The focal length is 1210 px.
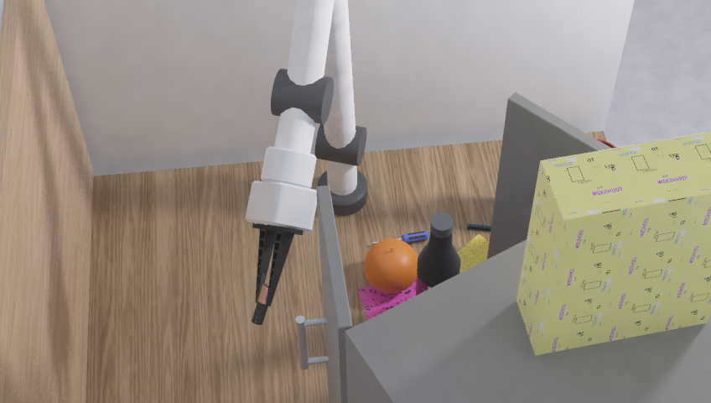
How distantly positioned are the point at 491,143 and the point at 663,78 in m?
1.343

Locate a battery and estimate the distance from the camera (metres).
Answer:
(261,306), 1.494 metres

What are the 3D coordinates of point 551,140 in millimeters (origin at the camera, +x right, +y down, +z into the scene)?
(215, -67, 1335)

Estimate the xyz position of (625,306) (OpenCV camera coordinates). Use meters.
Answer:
(0.245, 0.096, 1.103)

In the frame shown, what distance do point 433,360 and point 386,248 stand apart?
0.637 meters

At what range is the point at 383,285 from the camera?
176.9 cm

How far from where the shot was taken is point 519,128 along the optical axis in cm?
136.0

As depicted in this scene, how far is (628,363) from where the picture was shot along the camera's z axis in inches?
44.68

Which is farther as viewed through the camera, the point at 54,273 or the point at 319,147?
the point at 319,147

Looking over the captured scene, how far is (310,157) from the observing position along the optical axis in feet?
4.895

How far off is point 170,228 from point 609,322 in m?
0.934

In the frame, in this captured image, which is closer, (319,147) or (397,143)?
(319,147)

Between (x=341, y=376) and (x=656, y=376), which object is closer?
(x=656, y=376)

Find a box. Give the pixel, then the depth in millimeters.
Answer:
(619, 244), 1018 millimeters

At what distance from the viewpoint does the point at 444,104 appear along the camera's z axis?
1944 mm

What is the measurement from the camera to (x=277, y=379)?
1727 millimetres

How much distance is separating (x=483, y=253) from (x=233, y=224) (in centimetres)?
39.2

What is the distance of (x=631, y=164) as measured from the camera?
3.296ft

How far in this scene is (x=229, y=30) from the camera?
176.7 cm
